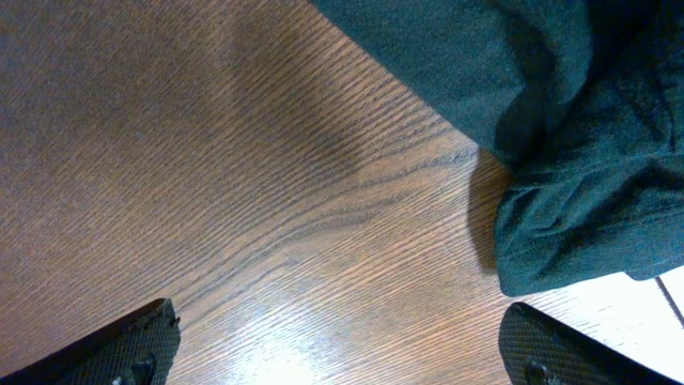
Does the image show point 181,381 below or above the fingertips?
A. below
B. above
A.
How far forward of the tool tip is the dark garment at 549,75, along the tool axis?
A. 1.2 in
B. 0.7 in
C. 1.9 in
C.
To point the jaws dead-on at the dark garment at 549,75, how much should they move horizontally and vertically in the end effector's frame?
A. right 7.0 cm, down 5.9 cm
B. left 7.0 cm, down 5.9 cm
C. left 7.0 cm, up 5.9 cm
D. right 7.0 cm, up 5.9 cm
D.
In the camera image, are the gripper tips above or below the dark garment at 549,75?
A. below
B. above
A.
